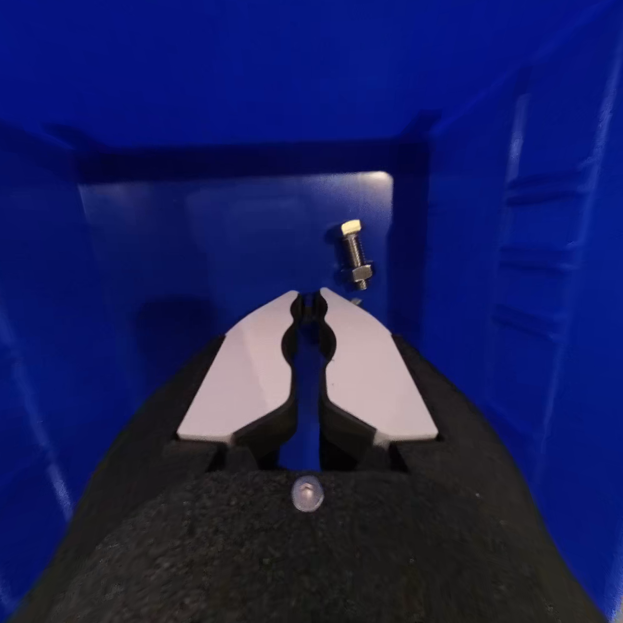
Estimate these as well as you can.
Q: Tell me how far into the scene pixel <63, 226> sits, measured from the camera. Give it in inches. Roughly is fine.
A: Approx. 5 in
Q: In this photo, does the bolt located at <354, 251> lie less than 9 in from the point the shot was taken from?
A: Yes
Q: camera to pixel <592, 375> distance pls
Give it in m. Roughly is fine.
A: Approx. 0.08 m
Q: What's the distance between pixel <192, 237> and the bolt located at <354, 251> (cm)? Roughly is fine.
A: Approx. 9 cm
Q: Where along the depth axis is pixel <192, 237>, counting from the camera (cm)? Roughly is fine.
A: Approx. 14 cm
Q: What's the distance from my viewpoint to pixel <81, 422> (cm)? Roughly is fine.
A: Approx. 13 cm
